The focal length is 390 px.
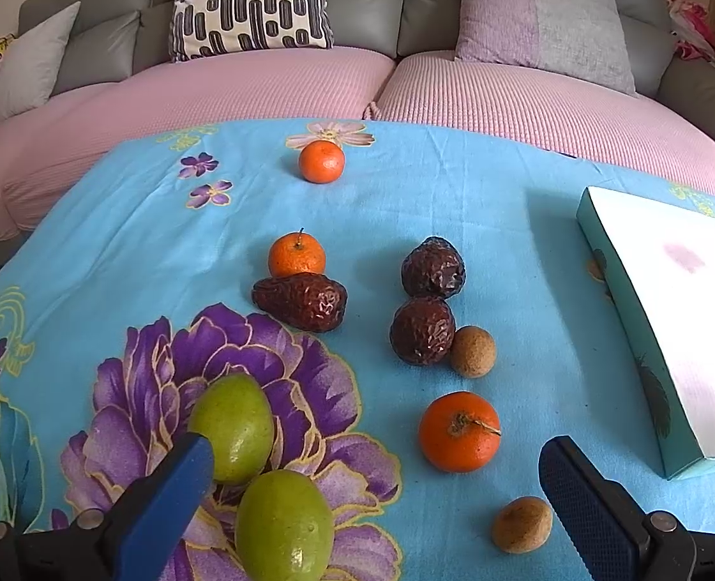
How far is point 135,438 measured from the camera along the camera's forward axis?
15.9cm

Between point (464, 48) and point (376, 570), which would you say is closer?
point (376, 570)

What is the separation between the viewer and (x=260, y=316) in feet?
0.71

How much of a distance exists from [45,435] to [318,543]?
164 millimetres

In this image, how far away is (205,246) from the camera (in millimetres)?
257

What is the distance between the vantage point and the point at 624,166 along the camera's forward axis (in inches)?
15.73

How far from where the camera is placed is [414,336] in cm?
17.5

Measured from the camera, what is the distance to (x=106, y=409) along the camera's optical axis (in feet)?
0.55

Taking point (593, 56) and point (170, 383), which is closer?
point (170, 383)

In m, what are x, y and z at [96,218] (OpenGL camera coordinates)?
(-0.229, 0.067, -0.285)

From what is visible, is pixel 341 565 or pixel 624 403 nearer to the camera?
pixel 341 565

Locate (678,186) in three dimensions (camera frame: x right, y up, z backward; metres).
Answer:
(0.386, 0.136, -0.345)

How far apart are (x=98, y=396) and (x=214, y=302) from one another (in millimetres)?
88

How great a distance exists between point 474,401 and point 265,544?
0.10m

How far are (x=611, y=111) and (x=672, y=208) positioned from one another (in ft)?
1.07

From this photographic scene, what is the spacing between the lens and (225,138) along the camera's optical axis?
1.223ft

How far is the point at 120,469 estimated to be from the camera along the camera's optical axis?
0.483 feet

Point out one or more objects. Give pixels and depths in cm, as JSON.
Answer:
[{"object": "cloth", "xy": [495, 223], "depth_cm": 27.7}]
